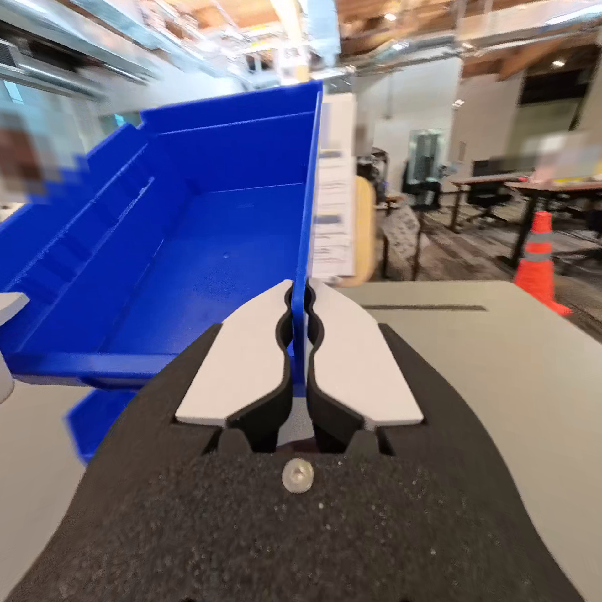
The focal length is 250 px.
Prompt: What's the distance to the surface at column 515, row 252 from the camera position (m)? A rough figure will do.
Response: From the lens, the surface at column 515, row 252 is about 2.5 m away.

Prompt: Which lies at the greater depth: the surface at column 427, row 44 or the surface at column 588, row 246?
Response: Given the surface at column 427, row 44 and the surface at column 588, row 246, the farther one from the lens is the surface at column 427, row 44.

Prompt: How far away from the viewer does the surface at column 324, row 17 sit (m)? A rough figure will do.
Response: Judging by eye, the surface at column 324, row 17 is 2.8 m from the camera.

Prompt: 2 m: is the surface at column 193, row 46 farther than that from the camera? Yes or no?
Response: yes

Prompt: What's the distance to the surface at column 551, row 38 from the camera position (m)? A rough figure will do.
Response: The surface at column 551, row 38 is at a depth of 4.1 m.

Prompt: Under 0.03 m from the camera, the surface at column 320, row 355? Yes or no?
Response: no

